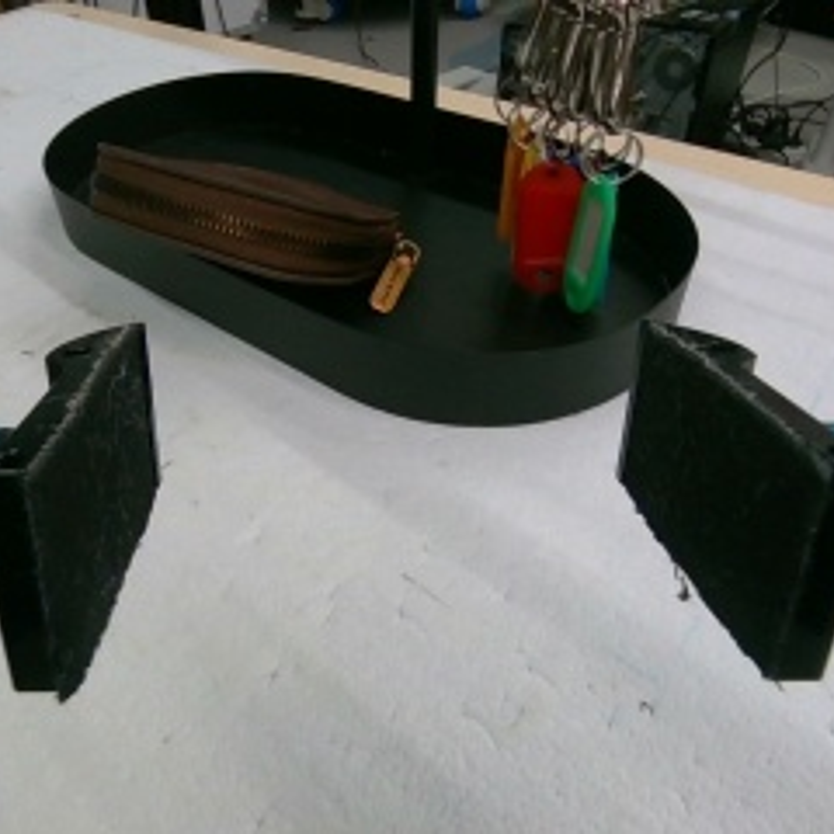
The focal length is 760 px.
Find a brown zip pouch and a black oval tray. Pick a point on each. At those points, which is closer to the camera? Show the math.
Brown zip pouch: at (272, 224), depth ≈ 25.5 cm
Black oval tray: at (481, 356), depth ≈ 21.8 cm
Compare the depths: 21.8 < 25.5
Closer to the camera: black oval tray
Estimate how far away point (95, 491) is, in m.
0.091
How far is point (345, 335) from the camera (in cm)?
23.4
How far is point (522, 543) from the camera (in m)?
0.205
